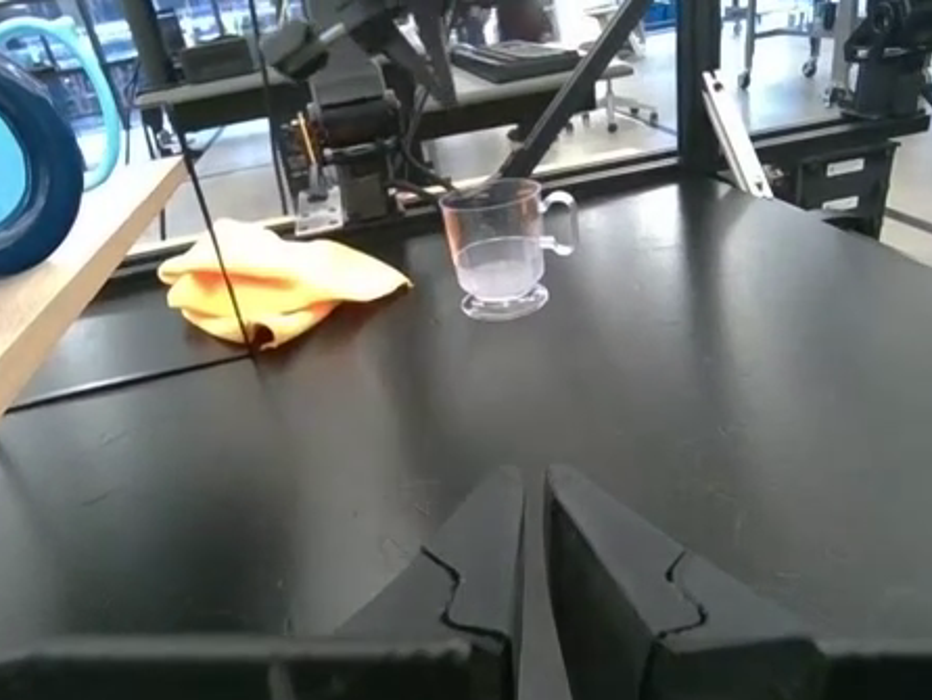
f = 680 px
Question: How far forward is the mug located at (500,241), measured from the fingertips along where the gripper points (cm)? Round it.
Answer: 38 centimetres.

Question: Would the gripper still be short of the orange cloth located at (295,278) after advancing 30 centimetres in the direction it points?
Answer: Yes.

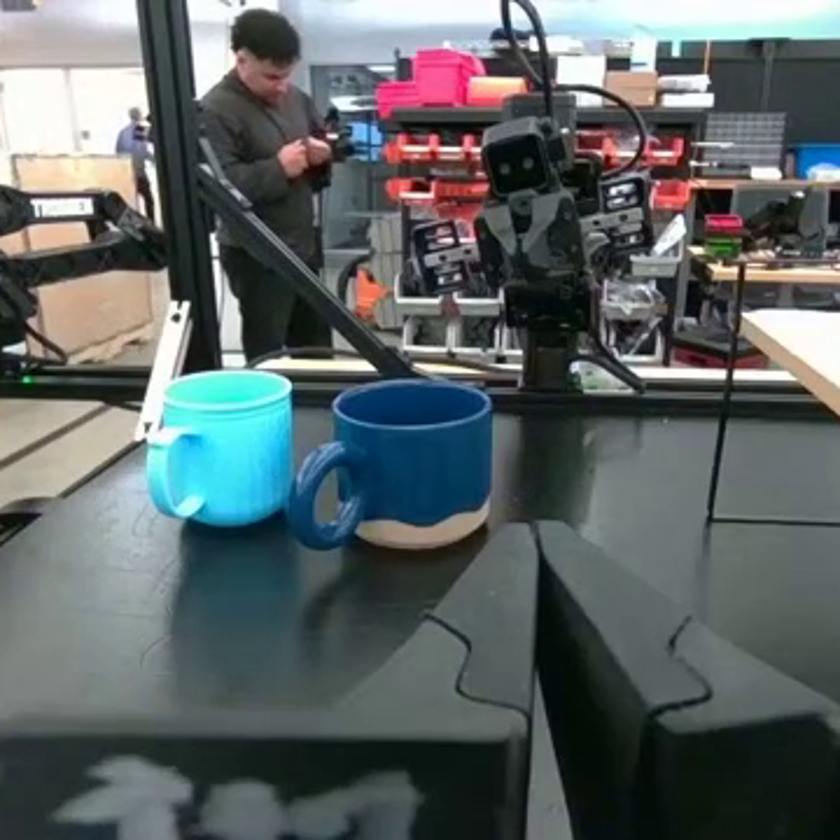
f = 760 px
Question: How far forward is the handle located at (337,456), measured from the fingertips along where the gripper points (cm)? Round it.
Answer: 32 centimetres.

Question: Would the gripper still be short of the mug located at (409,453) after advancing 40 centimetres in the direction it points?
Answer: No.

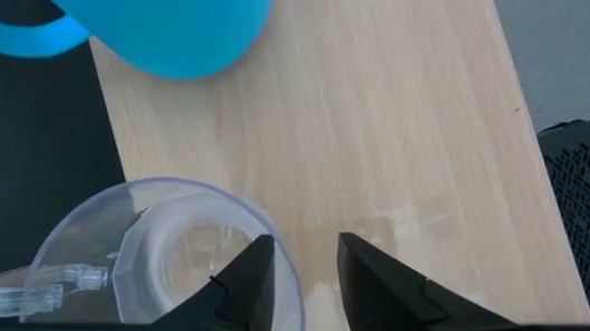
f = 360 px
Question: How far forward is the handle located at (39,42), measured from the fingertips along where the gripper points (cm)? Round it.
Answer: 7 centimetres.

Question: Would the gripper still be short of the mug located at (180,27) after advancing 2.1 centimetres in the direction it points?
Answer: Yes.

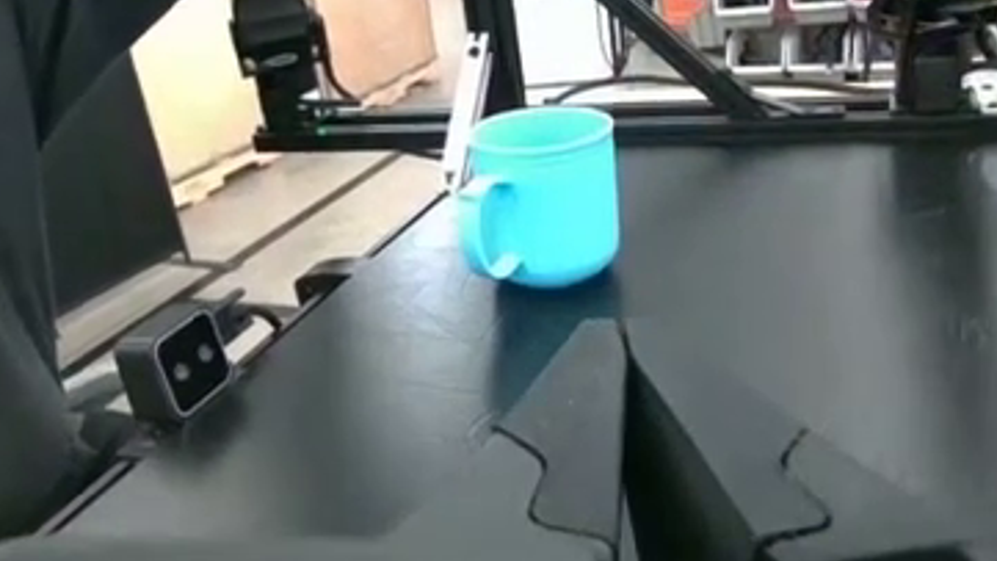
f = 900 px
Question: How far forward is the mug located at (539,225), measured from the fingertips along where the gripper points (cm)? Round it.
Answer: 38 centimetres.

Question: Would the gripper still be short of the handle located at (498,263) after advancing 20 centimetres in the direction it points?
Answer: Yes.

